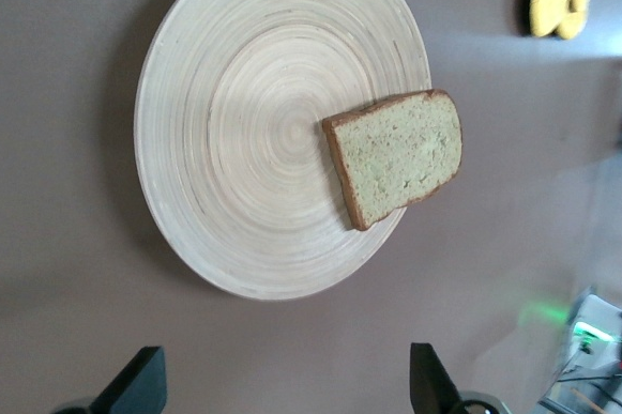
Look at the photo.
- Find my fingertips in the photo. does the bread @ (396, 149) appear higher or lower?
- The bread @ (396, 149) is higher in the photo.
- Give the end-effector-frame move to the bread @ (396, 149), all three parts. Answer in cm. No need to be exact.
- The bread @ (396, 149) is 9 cm right, 9 cm up and 26 cm forward.
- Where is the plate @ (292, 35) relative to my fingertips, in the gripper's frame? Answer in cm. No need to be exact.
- Measured from the fingertips in the end effector's frame, the plate @ (292, 35) lies 1 cm left, 18 cm up and 20 cm forward.
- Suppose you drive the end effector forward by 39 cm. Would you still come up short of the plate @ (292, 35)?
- no
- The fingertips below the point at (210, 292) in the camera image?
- Yes.
